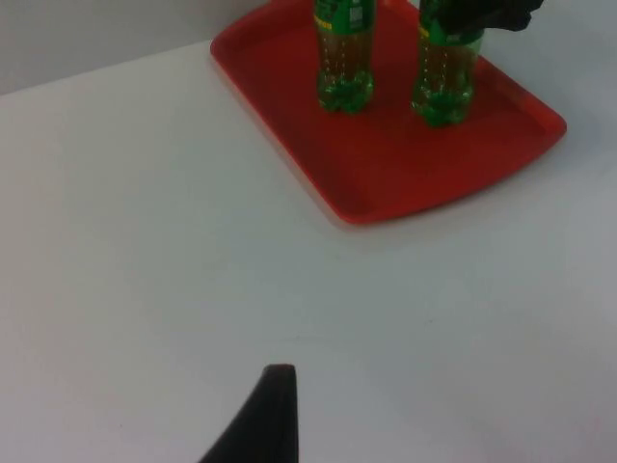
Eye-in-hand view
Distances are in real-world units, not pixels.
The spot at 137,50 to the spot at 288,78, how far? Approximately 18.8 cm
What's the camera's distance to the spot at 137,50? Approximately 70.7 cm
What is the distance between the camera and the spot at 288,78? Approximately 67.6 cm
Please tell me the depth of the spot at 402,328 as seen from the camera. Approximately 46.1 cm
